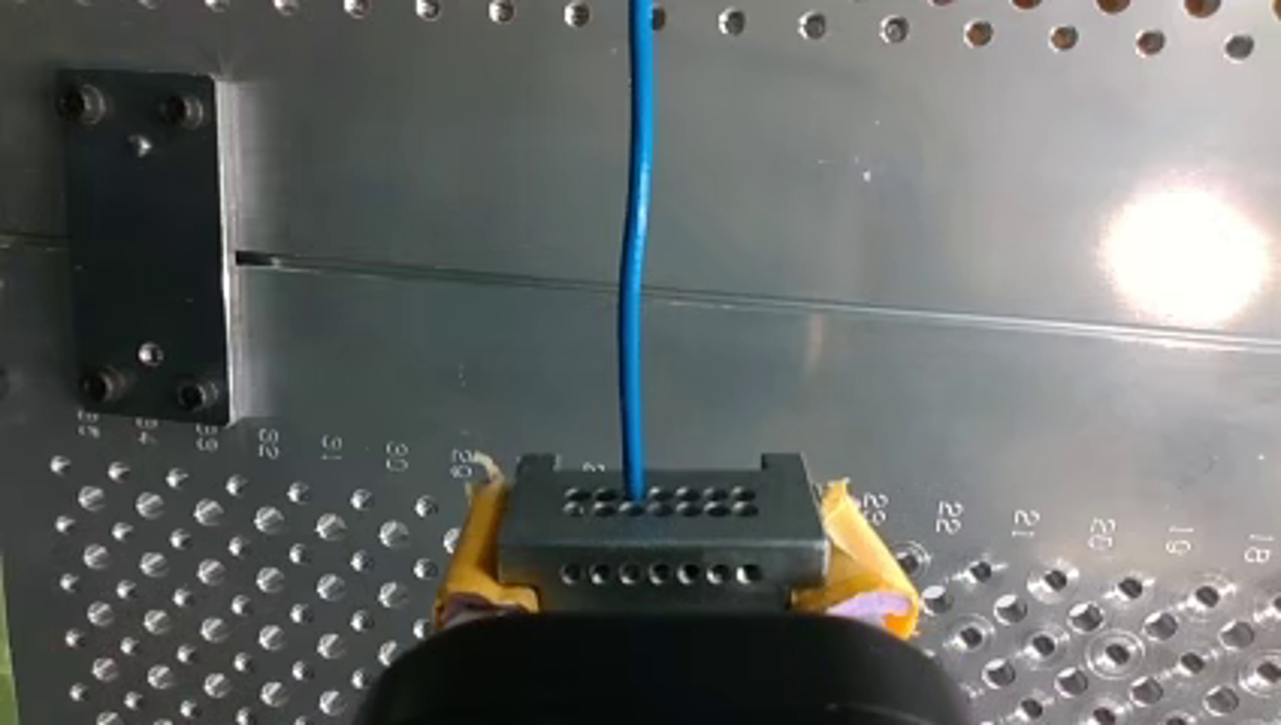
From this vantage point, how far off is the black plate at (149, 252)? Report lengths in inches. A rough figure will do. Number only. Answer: 10
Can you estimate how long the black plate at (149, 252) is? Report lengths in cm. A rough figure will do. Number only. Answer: 10
